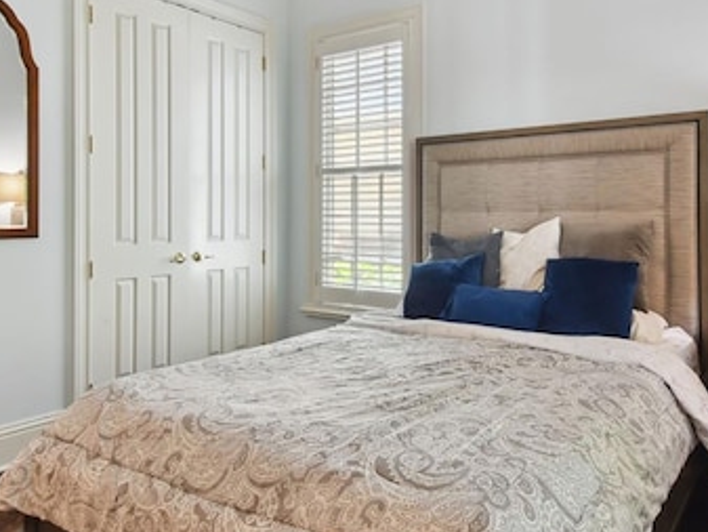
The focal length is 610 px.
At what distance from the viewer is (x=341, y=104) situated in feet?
13.4

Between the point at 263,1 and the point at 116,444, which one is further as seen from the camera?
the point at 263,1

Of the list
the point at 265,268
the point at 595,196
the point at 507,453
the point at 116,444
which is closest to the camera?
the point at 507,453

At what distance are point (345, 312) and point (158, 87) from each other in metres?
1.79

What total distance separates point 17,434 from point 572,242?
286 cm

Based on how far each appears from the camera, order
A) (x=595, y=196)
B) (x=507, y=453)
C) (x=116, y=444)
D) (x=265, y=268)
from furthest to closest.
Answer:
(x=265, y=268)
(x=595, y=196)
(x=116, y=444)
(x=507, y=453)

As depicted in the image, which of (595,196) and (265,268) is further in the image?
(265,268)

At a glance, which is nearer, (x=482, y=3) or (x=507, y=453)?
(x=507, y=453)

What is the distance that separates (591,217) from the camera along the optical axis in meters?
2.93

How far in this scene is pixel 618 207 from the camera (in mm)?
2862

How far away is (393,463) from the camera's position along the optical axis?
130 cm

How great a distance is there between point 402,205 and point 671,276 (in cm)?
164

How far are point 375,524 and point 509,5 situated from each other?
9.83ft

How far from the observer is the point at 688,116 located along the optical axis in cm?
267

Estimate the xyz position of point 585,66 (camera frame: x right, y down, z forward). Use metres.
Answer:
(1.22, -1.05, 3.05)

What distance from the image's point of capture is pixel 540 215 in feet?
10.2

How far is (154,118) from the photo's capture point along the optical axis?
361 centimetres

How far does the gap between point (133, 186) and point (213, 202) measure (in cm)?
55

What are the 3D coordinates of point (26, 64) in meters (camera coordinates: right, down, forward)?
(-1.59, -1.00, 3.08)

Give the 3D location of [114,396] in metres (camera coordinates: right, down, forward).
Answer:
(-0.69, 0.37, 1.87)

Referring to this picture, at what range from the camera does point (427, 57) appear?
11.9 ft

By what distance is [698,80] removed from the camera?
270cm

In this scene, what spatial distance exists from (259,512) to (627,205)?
7.48ft
